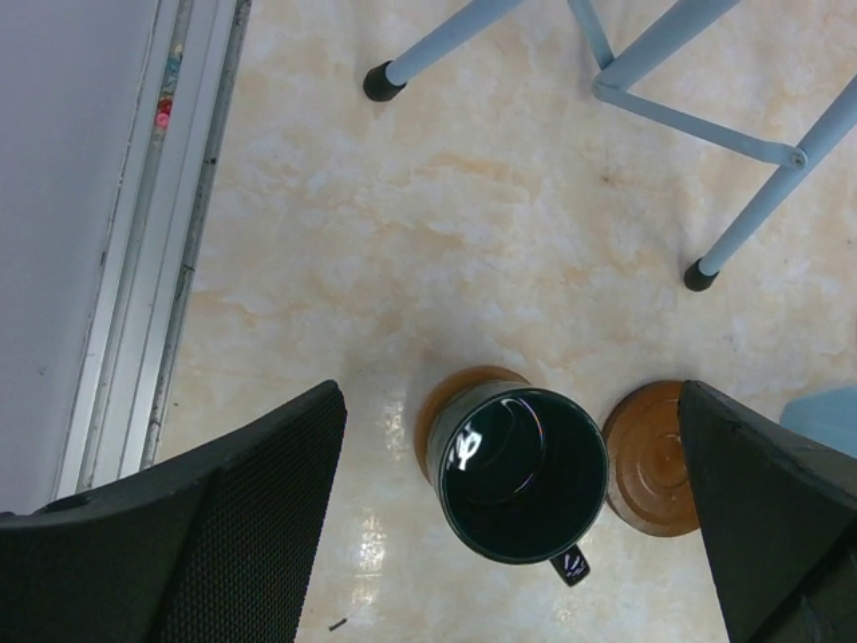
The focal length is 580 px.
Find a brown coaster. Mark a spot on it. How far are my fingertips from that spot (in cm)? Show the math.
Where the fingertips would meet: pixel (510, 397), depth ≈ 14.9 cm
Brown coaster: pixel (648, 489), depth ≈ 39.9 cm
Ahead = object depth - fingertip depth = 39.9 - 14.9 = 25.0 cm
Right of the fingertips ≈ 9.6 cm
Down from the fingertips ≈ 9.7 cm
Total distance = √(ahead² + right² + down²) = √(25.0² + 9.6² + 9.7²) = 28.5 cm
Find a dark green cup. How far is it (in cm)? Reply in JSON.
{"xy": [514, 448], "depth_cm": 37.0}
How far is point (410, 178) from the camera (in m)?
0.36
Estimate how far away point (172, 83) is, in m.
0.33
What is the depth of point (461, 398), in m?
0.32
